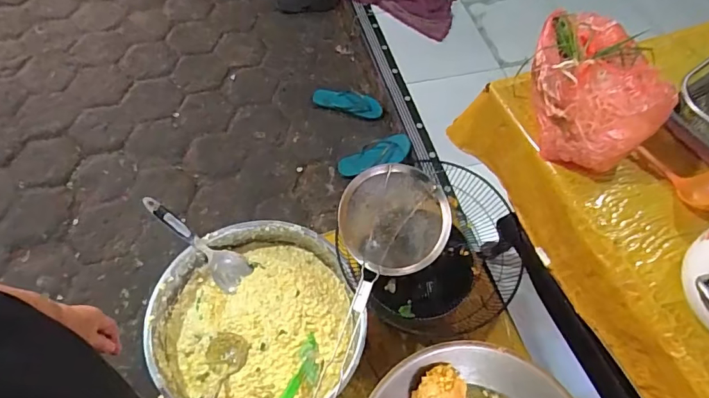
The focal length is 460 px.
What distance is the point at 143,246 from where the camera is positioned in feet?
4.392

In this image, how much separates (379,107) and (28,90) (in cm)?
125.0

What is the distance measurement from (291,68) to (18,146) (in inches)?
37.78

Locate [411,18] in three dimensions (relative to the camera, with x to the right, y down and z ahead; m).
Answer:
(0.229, -0.729, 1.841)

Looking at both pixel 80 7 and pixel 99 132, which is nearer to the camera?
pixel 99 132

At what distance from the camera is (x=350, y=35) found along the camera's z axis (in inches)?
72.05

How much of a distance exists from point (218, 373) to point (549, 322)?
2.771 feet

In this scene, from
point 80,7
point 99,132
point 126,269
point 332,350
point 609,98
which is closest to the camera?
point 609,98

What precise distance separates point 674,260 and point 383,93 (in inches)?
46.57

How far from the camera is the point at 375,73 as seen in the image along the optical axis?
1.788 metres

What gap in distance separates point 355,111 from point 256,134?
0.365 m

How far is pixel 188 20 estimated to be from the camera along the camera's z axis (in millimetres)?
1896

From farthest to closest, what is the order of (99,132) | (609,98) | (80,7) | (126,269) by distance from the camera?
(80,7) > (99,132) > (126,269) > (609,98)

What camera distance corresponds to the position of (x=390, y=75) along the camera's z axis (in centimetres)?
170.8

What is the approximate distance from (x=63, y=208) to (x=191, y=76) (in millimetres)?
639

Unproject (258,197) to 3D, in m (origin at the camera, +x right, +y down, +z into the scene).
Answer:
(-0.308, -0.005, 1.457)

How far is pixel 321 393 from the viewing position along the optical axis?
32.18 inches

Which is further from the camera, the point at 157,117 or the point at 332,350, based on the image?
the point at 157,117

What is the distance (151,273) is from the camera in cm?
130.2

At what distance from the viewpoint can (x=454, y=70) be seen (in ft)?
5.460

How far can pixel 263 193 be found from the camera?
1473 millimetres

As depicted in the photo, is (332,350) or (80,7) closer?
(332,350)

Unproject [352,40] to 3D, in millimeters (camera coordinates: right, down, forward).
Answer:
(-6, -635, 1823)
